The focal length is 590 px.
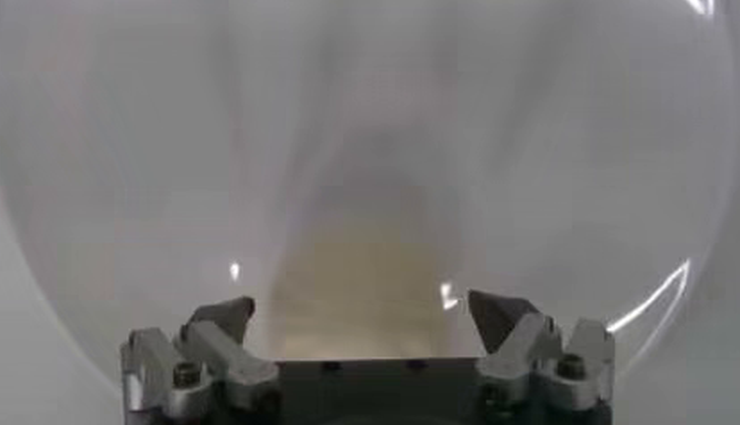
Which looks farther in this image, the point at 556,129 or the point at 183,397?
the point at 556,129

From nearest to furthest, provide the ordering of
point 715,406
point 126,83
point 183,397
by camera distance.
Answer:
point 183,397, point 126,83, point 715,406

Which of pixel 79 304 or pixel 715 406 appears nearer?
pixel 79 304

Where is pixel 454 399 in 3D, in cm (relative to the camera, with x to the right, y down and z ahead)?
(2.1, 4.7, 15.4)

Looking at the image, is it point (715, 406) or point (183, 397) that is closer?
point (183, 397)

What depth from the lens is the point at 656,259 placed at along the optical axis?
27.7 centimetres

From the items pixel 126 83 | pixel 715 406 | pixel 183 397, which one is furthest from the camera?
pixel 715 406

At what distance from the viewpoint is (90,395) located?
0.27m

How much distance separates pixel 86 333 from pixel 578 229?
22.6cm

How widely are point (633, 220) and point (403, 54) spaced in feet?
0.43

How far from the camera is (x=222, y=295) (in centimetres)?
26.9

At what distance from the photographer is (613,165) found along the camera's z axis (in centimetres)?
27.6

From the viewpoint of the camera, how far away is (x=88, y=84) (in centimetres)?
25.0

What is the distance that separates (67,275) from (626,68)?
269 mm

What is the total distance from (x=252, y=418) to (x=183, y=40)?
0.583 ft

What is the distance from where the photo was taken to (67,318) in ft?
0.83

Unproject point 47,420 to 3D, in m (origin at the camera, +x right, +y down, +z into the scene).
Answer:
(-0.149, 0.096, 0.269)

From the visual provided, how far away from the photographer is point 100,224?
0.845 feet

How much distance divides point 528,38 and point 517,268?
0.11m

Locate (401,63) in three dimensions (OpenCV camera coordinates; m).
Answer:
(0.014, -0.068, 0.268)

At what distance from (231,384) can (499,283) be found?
0.16 metres

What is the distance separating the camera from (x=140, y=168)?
0.26m

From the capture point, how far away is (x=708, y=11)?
0.26 metres
